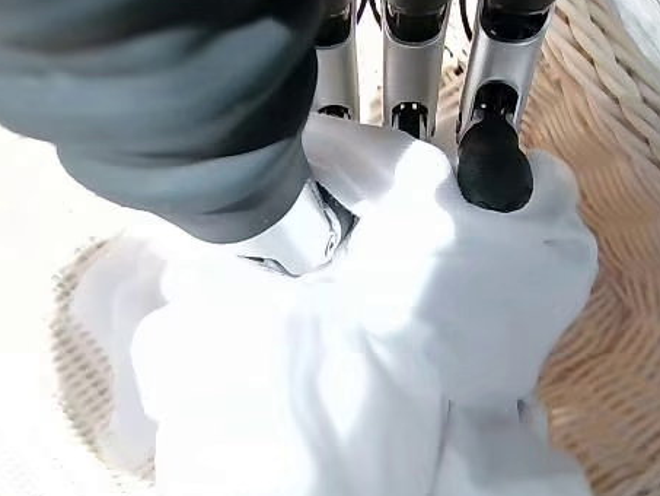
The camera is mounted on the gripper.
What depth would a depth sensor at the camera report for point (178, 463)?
About 11.4 cm

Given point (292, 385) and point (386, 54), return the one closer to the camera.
Point (292, 385)

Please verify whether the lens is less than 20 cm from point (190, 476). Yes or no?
Yes

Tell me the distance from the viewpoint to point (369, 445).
About 10.6 cm

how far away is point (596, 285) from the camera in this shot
About 20.3 cm

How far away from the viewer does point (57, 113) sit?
About 6.2 cm

